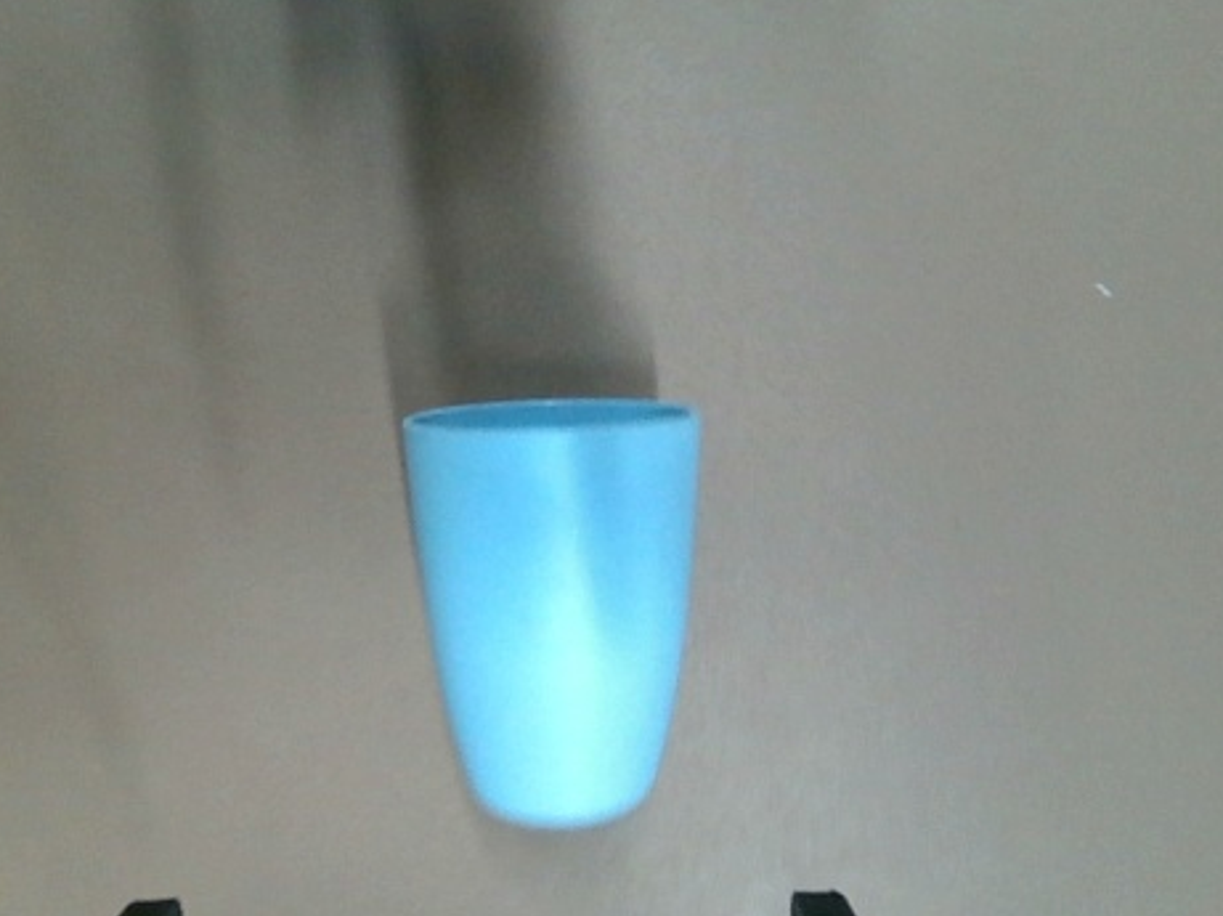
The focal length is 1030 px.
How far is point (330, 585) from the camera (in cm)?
30.6
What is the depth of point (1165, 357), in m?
0.296
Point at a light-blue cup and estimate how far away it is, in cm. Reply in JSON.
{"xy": [547, 505], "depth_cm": 23.1}
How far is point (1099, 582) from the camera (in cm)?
30.6
